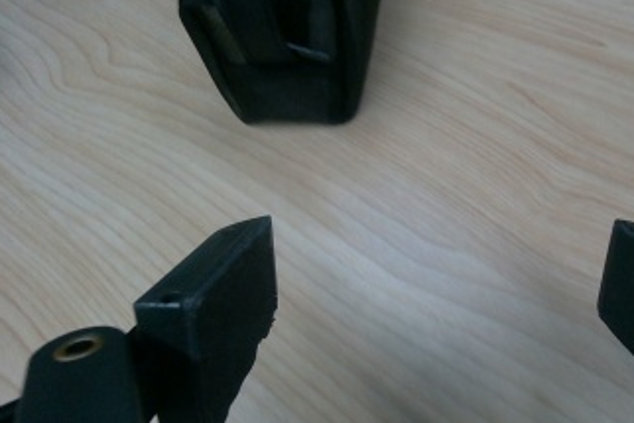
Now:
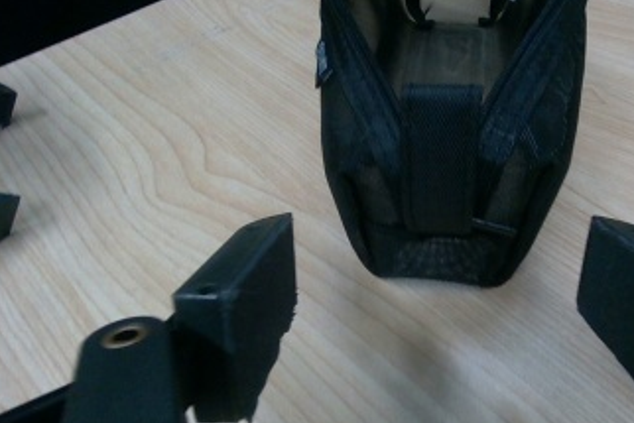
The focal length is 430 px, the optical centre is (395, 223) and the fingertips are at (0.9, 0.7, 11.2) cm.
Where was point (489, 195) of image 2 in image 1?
[304, 24]
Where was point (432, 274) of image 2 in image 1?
[287, 114]
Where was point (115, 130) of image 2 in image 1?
[24, 38]
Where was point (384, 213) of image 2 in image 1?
[235, 53]
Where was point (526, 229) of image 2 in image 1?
[347, 63]
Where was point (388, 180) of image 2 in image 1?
[222, 14]
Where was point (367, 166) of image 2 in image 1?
[207, 5]
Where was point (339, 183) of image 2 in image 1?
[188, 20]
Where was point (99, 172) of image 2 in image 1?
[10, 69]
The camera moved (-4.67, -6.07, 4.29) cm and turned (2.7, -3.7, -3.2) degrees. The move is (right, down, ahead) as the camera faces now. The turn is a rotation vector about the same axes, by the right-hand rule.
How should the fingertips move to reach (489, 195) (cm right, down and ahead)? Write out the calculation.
Same point in image 1: (304, 24)
Lens distortion: small
Without the rotation = (304, 24) rotated by (-2.7, 3.7, 3.2) degrees = (344, 46)
Parallax in y = 46 − 195 = -149 px
Pixels from centre = 46 − 223 = -177 px
Depth = (focal length × move down − pixels from centre × move ahead) / parallax = (430 × (-6.07) − (-177) × 4.29) / (-149) = (-2610.1 − (-759.33)) / (-149) = -1850.77 / (-149) = 12.4 cm
Right of the camera = (x − centre x) × depth / focal length = (489 − 395) × 12.4 / 430 = 2.7 cm
Down from the camera = (y − centre y) × depth / focal length = (195 − 223) × 12.4 / 430 = -0.8 cm
Offset = (right, down, depth) − fingertips = (2.7, -0.8, 12.4) − (0.9, 0.7, 11.2) = (1.8, -1.5, 1.2) cm
Would closing now pinch that exact spot? no
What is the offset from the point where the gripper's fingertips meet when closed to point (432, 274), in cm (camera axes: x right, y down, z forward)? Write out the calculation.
Same point in image 1: (287, 114)
Lens distortion: small
Without the rotation = (287, 114) rotated by (-2.7, 3.7, 3.2) degrees = (323, 132)
Parallax in y = 132 − 274 = -142 px
Pixels from centre = 132 − 223 = -91 px
Depth = (focal length × move down − pixels from centre × move ahead) / parallax = (430 × (-6.07) − (-91) × 4.29) / (-142) = (-2610.1 − (-390.39)) / (-142) = -2219.71 / (-142) = 15.6 cm
Right of the camera = (x − centre x) × depth / focal length = (432 − 395) × 15.6 / 430 = 1.3 cm
Down from the camera = (y − centre y) × depth / focal length = (274 − 223) × 15.6 / 430 = 1.9 cm
Offset = (right, down, depth) − fingertips = (1.3, 1.9, 15.6) − (0.9, 0.7, 11.2) = (0.4, 1.2, 4.4) cm
Would closing now pinch that exact spot? no
